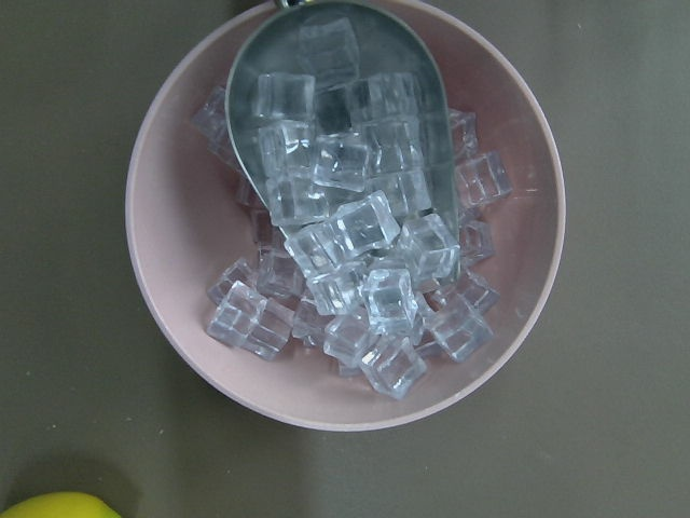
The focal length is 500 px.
**Question:** From this vantage point, how far off is point (366, 144)? Use cm.
**Answer:** 25.9 cm

**Question:** Seen from the camera, which is farther off, point (581, 150) or the ice bowl @ (163, 270)?
**Answer:** point (581, 150)

**Question:** How far back from the lens is point (86, 356)? Use cm.
**Answer:** 35.7 cm

**Question:** Point (418, 378) nearer to the lens than point (543, 353)? Answer yes or no.
**Answer:** yes

**Question:** Any idea how far the ice bowl @ (163, 270) is from point (543, 353)? Use cm.
**Answer:** 25.9 cm

**Question:** Is point (79, 253) less than 17 cm from the camera? Answer yes or no.
**Answer:** no

**Question:** How far off is point (366, 144) from point (79, 253)? Use cm.
**Answer:** 22.8 cm

**Question:** Along the viewing direction, how far away is point (422, 439)? Use cm.
**Answer:** 35.3 cm

